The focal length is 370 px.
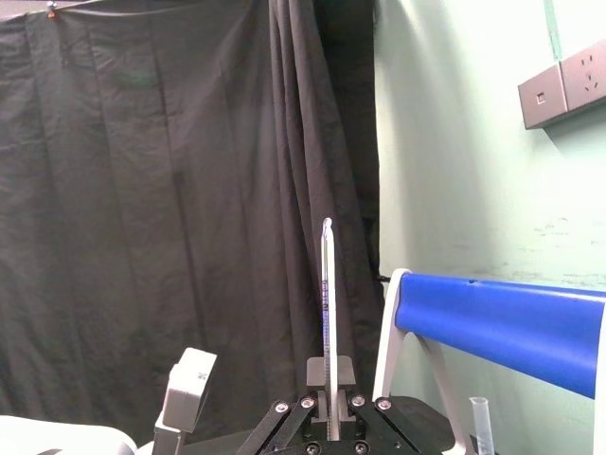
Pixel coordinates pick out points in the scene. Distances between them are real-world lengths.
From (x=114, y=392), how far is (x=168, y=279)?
38.9cm

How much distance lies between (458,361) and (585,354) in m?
0.839

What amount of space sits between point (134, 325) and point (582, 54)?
1247 millimetres

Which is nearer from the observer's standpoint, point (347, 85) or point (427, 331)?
point (427, 331)

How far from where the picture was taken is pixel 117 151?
115.4 cm

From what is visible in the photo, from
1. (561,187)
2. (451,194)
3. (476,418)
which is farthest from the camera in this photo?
(451,194)

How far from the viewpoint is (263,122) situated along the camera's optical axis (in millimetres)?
1157

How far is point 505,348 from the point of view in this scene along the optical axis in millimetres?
310

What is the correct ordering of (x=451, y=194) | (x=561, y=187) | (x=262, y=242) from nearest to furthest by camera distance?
(x=561, y=187) → (x=451, y=194) → (x=262, y=242)

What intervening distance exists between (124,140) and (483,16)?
1030 millimetres

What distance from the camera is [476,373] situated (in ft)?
3.094

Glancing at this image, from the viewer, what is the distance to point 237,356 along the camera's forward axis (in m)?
1.139

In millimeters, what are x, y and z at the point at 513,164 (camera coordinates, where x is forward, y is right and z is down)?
(772, 431, -144)

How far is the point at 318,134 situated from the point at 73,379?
1047mm

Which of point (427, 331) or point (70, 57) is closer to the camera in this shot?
point (427, 331)

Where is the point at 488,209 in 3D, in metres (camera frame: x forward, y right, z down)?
(0.857, 0.419, -0.054)

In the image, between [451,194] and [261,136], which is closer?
[451,194]

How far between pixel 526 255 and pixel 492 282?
20.20 inches

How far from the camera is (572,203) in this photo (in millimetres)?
656

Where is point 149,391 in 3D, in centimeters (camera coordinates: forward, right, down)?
(113.9, -48.5, 48.8)

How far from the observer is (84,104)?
1.157 m

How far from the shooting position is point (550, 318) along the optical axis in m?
0.273

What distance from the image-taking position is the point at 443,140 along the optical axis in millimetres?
982
